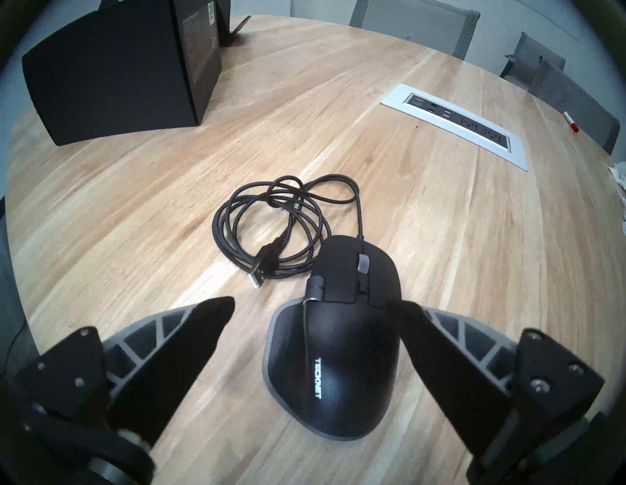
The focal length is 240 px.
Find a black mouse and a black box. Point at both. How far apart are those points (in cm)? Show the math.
Black mouse: at (333, 341), depth ≈ 11.3 cm
Black box: at (138, 64), depth ≈ 20.7 cm
Difference in the image plane ≈ 30.3 cm
Depth difference = 20.7 − 11.3 = 9.4 cm
Distance = √(difference in the image plane² + depth difference²) = √(30.3² + 9.4²) = 31.7 cm
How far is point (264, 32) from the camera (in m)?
0.586
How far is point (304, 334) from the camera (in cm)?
12.2
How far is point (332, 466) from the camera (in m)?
0.111
